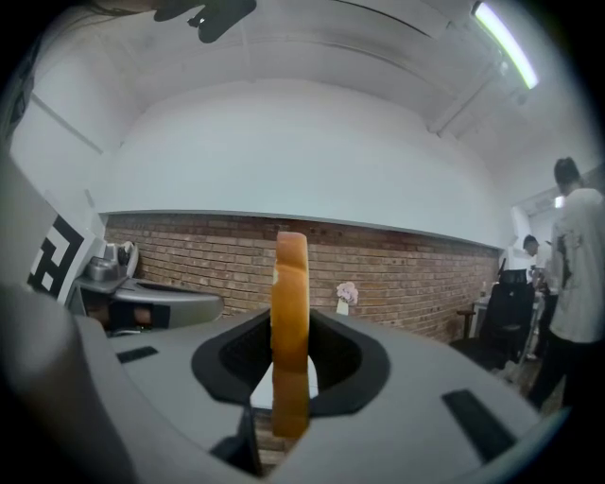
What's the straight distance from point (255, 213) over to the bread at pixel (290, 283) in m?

0.770 meters.

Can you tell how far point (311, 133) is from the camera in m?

0.899 meters.

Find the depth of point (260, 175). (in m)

0.815 meters.

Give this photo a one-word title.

Gripper

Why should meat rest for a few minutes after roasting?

Resting helps the meat keep its juices when it is sliced.

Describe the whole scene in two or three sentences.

A wide-angle view from a gripper shows a golden-brown piece of bread standing upright in the middle. Behind it is a wall that is brick below and plain white above. On the right, people in white tops are near a black office chair, under a bright ceiling light.

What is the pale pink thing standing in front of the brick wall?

A bunch of flowers

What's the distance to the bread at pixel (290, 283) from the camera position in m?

0.092 meters.

